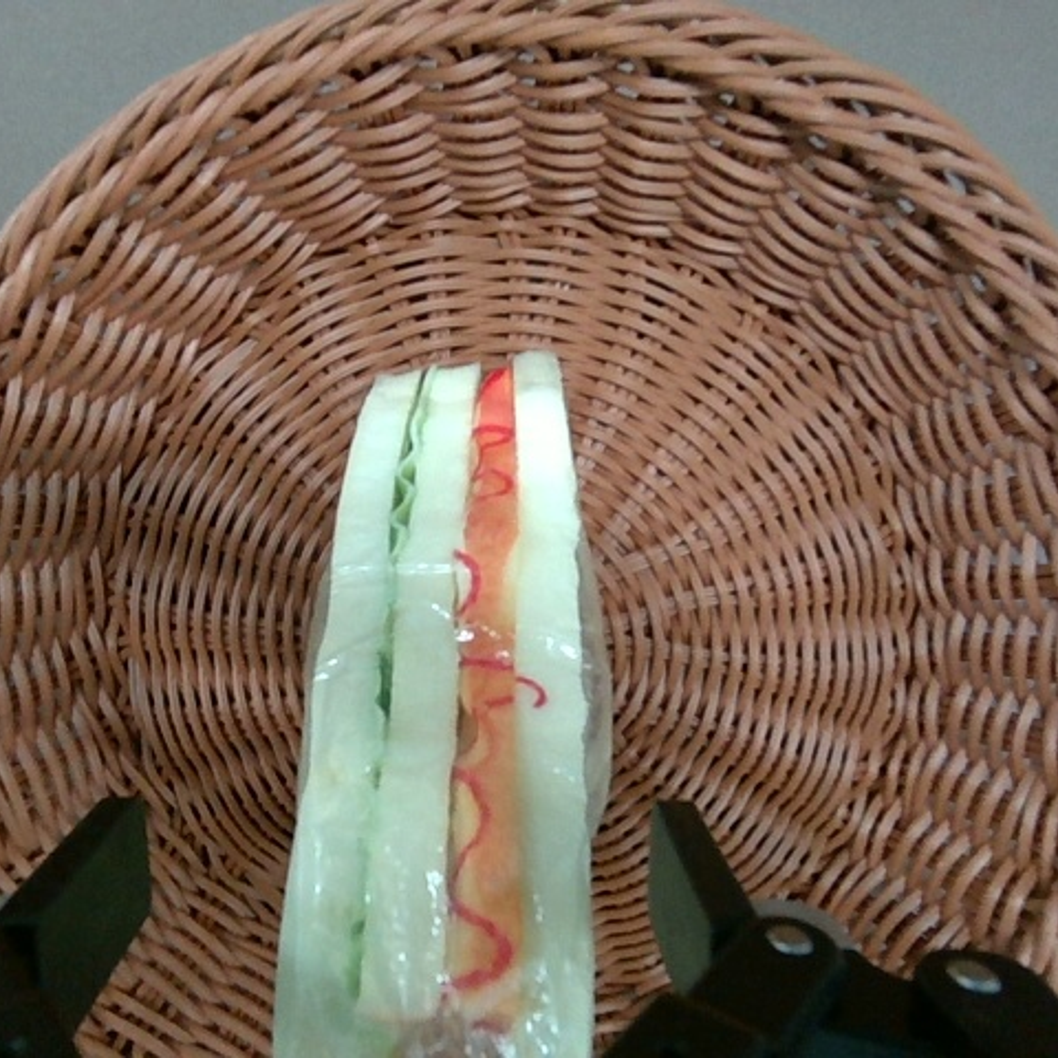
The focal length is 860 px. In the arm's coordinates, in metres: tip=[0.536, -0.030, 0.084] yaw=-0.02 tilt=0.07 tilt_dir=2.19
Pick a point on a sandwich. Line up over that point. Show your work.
Sandwich: pixel (452, 750)
Going straight down, the gripper lands at: (405, 814)
Error right in the picture ≈ 0.010 m
Error up in the picture ≈ 0.018 m
Picture right, in the arm's axes = (cos(yaw), sin(yaw)) = (cos(-0.02), sin(-0.02)) = (1.000, -0.020)
Picture up, in the arm's axes = (-sin(yaw), cos(yaw)) = (0.020, 1.000)
Move = error right × picture right + error up × picture up = 0.010 × (1.000, -0.020) + 0.018 × (0.020, 1.000) = (0.010, 0.018) m
New position = tip + move = (0.536, -0.030) + (0.010, 0.018) = (0.546, -0.012) m
Distance to move = √(0.010² + 0.018²) = 0.021 m
Lined up to begin with (within 0.02 m)? 0.021 ≥ 0.02, so no
